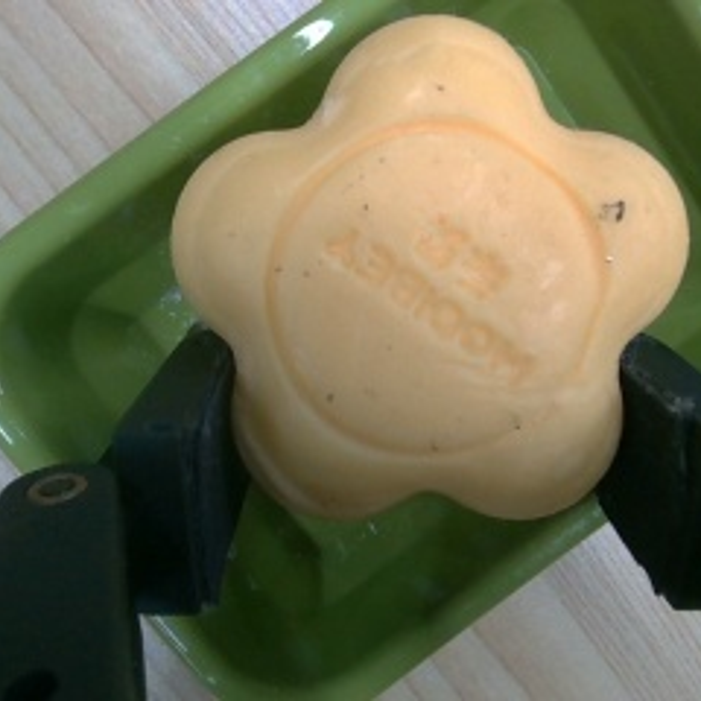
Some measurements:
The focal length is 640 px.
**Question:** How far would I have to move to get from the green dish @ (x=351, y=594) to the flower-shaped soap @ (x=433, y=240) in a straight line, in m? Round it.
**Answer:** Approximately 0.07 meters

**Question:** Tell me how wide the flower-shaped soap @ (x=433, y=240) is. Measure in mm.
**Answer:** Approximately 59 millimeters

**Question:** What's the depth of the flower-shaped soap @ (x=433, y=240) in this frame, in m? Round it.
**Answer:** Approximately 0.07 meters

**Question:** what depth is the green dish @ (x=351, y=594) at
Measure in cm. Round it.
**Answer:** Approximately 11 centimeters

